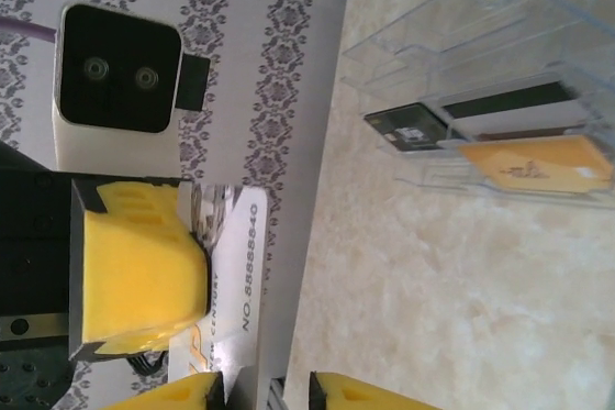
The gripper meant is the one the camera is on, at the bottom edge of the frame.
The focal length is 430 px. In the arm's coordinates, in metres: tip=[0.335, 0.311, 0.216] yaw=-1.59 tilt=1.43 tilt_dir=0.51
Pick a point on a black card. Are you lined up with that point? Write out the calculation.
Black card: at (407, 130)
Spot straight below the gripper: (267, 393)
Gap right in the picture ≈ -0.104 m (as if seen from straight overhead; perspective puts the point's pixel right of the landing spot)
Gap up in the picture ≈ 0.224 m
Picture right, in the arm's axes = (cos(yaw), sin(yaw)) = (cos(-1.59), sin(-1.59)) = (-0.019, -1.000)
Picture up, in the arm's axes = (-sin(yaw), cos(yaw)) = (1.000, -0.019)
Move = gap right × picture right + gap up × picture up = -0.104 × (-0.019, -1.000) + 0.224 × (1.000, -0.019) = (0.226, 0.100) m
Target = tip + move = (0.335, 0.311) + (0.226, 0.100) = (0.561, 0.411) m
Distance to move = √(0.226² + 0.100²) = 0.247 m
Lined up (within 0.02 m)? 0.247 ≥ 0.02, so no
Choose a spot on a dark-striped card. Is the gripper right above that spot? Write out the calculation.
Dark-striped card: at (512, 104)
Spot straight below the gripper: (267, 393)
Gap right in the picture ≈ -0.018 m (as if seen from straight overhead; perspective puts the point's pixel right of the landing spot)
Gap up in the picture ≈ 0.156 m
Picture right, in the arm's axes = (cos(yaw), sin(yaw)) = (cos(-1.59), sin(-1.59)) = (-0.019, -1.000)
Picture up, in the arm's axes = (-sin(yaw), cos(yaw)) = (1.000, -0.019)
Move = gap right × picture right + gap up × picture up = -0.018 × (-0.019, -1.000) + 0.156 × (1.000, -0.019) = (0.156, 0.015) m
Target = tip + move = (0.335, 0.311) + (0.156, 0.015) = (0.491, 0.326) m
Distance to move = √(0.156² + 0.015²) = 0.157 m
Lined up (within 0.02 m)? 0.157 ≥ 0.02, so no
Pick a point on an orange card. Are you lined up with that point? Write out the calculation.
Orange card: at (533, 165)
Spot straight below the gripper: (267, 393)
Gap right in the picture ≈ -0.042 m (as if seen from straight overhead; perspective puts the point's pixel right of the landing spot)
Gap up in the picture ≈ 0.141 m
Picture right, in the arm's axes = (cos(yaw), sin(yaw)) = (cos(-1.59), sin(-1.59)) = (-0.019, -1.000)
Picture up, in the arm's axes = (-sin(yaw), cos(yaw)) = (1.000, -0.019)
Move = gap right × picture right + gap up × picture up = -0.042 × (-0.019, -1.000) + 0.141 × (1.000, -0.019) = (0.142, 0.039) m
Target = tip + move = (0.335, 0.311) + (0.142, 0.039) = (0.477, 0.350) m
Distance to move = √(0.142² + 0.039²) = 0.147 m
Lined up (within 0.02 m)? 0.147 ≥ 0.02, so no
